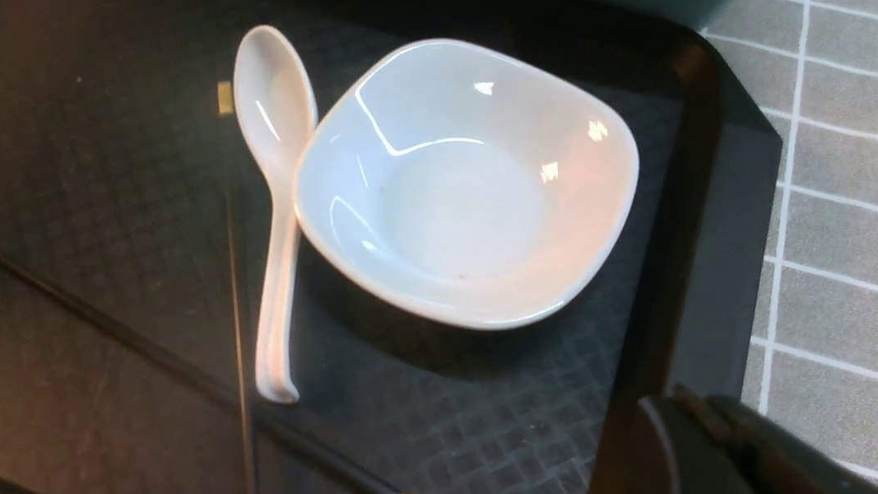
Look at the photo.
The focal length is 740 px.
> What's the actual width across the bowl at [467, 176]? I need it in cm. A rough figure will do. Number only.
14
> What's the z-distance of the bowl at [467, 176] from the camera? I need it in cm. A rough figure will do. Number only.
37
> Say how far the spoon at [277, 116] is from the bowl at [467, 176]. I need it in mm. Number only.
98
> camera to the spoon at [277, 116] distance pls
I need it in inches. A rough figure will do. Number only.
14
